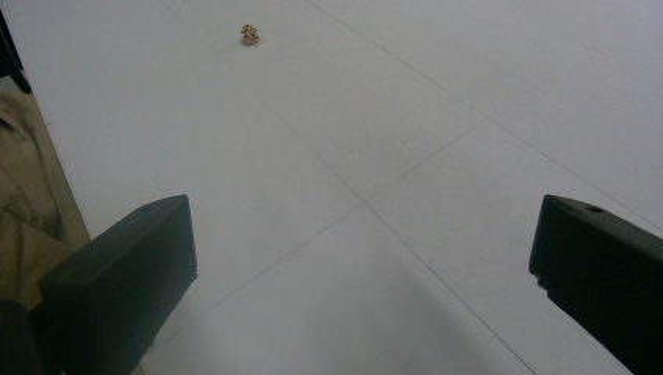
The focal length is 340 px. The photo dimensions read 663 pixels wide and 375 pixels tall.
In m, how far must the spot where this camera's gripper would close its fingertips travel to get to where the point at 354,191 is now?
0.059

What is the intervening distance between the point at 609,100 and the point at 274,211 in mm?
208

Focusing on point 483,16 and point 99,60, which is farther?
point 483,16

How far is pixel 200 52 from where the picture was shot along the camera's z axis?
0.238 meters

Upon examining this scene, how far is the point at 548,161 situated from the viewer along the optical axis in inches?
7.03

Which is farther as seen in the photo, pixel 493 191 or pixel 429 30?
pixel 429 30

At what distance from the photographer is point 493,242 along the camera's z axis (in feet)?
0.506

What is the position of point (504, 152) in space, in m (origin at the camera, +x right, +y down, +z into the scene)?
(0.094, -0.019, 0.183)

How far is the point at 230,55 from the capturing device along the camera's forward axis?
23.6 cm

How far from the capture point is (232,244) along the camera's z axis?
15.6cm

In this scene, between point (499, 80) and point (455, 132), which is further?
point (499, 80)

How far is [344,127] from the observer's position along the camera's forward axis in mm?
196

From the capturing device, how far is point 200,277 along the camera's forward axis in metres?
0.147

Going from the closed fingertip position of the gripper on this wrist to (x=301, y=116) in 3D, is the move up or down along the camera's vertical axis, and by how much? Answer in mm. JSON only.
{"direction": "up", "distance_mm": 48}

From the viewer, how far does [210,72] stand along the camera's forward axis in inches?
8.86

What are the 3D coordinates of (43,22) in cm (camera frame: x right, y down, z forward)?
(-22.2, -12.7, 26.1)

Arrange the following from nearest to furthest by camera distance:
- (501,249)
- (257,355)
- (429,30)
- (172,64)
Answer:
1. (257,355)
2. (501,249)
3. (172,64)
4. (429,30)

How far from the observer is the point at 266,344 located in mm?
132

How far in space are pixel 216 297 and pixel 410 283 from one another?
82 mm

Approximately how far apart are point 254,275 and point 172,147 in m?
0.091

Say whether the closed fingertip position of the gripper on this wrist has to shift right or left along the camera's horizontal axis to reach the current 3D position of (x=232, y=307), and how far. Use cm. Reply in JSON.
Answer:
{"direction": "left", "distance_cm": 5.0}

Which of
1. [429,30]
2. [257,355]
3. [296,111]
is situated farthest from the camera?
[429,30]

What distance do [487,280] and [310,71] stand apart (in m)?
0.163

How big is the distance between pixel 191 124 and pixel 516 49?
0.730 feet

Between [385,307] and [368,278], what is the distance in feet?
0.044

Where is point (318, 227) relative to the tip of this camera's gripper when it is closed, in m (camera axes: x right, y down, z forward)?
(-0.015, 0.012, 0.048)

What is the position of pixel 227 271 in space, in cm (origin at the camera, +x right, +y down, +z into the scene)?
(-4.5, 3.7, 14.9)
